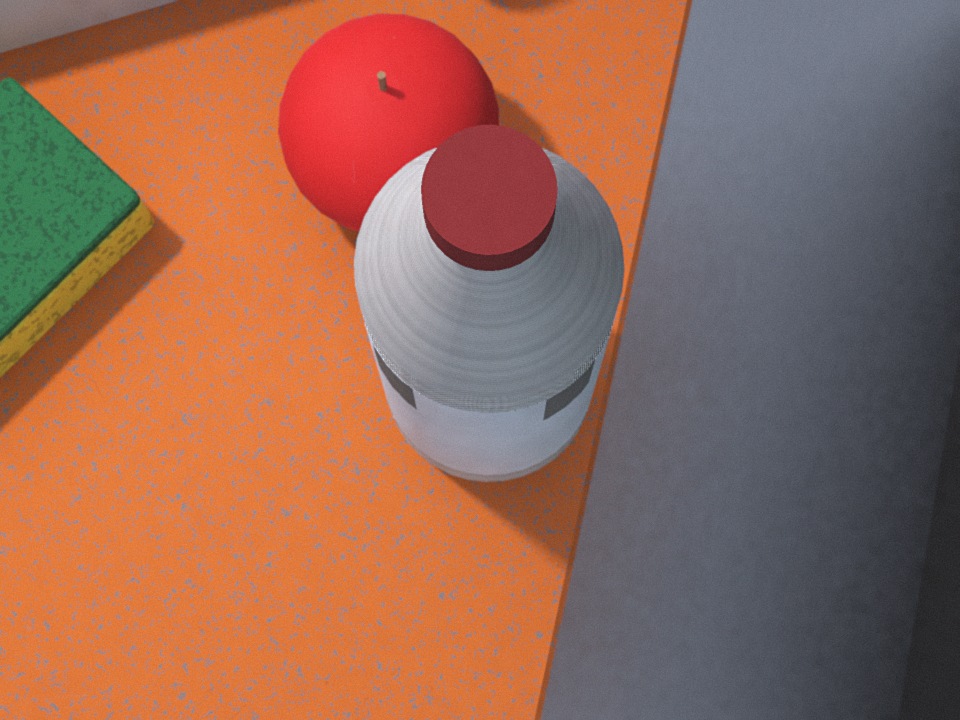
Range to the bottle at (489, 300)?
approx. 0.399 m
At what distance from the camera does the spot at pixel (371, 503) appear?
approx. 0.560 m
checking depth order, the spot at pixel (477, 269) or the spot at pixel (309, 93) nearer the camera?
the spot at pixel (477, 269)
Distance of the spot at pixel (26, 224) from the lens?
approx. 0.550 m
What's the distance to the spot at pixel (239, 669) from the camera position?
approx. 0.548 m
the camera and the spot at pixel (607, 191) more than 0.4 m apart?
yes
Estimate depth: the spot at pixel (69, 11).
approx. 0.582 m
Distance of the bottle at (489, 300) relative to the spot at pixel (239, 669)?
approx. 0.204 m
